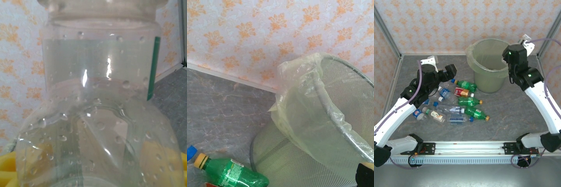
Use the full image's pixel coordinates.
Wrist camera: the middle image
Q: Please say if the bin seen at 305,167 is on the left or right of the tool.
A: That's right.
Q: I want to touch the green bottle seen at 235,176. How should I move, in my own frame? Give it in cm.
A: Looks like 6.7cm to the left, 20.6cm down and 18.6cm forward.
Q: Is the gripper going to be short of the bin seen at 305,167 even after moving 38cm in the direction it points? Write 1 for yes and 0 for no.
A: 0
